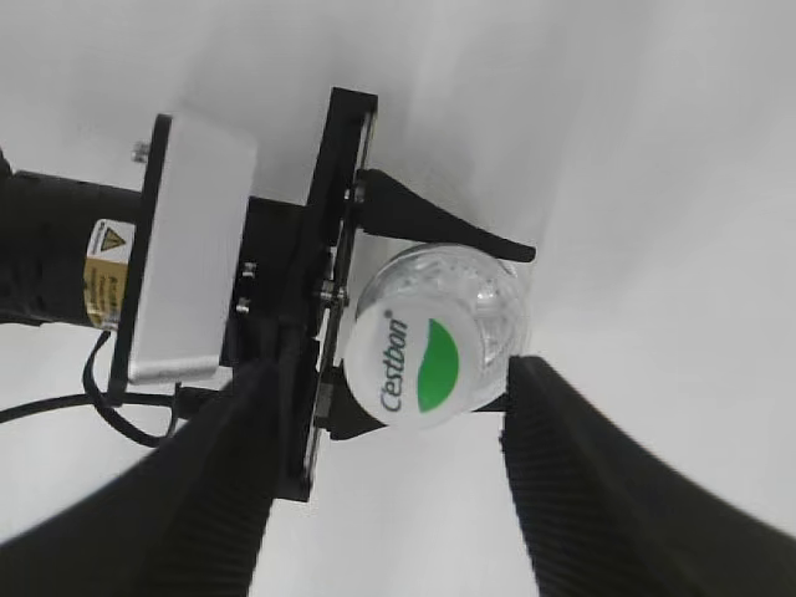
The bottle — depth in centimetres? Format: JSON
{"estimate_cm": 13.0}
Determine whether the white cap is narrower than 1cm. Format: JSON
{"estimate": false}
Depth to the white cap, please. Measure in centimetres. Format: JSON
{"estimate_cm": 13.1}
